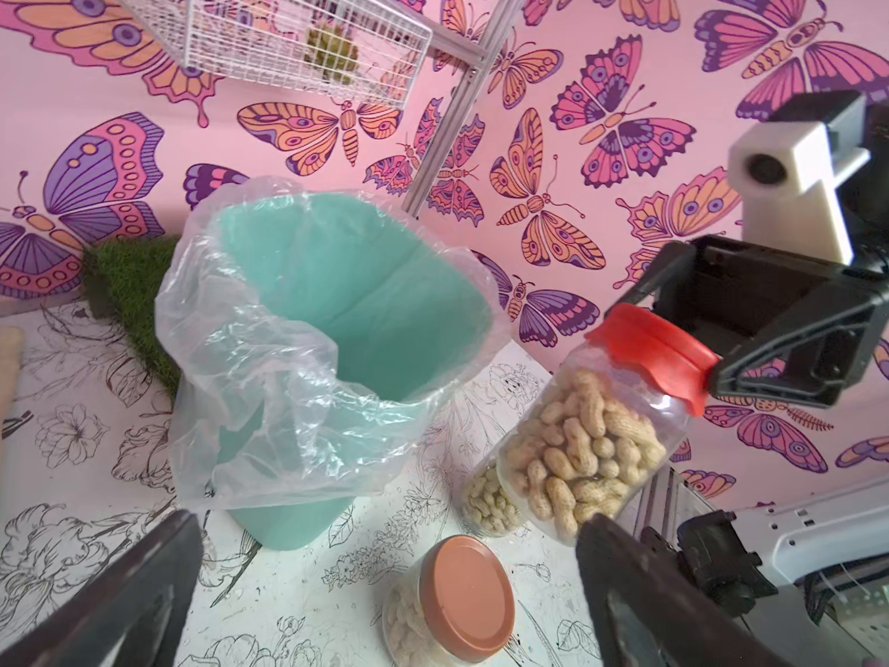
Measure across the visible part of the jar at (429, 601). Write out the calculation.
Actual size ~ 12.2 cm
Edge pixels: (383, 604), (513, 598)
Size in pixels = sqrt((513 - 383)**2 + (604 - 598)**2) = 130 px
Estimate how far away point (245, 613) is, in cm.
34.4
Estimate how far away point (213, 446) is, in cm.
25.5
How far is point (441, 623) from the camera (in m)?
0.304
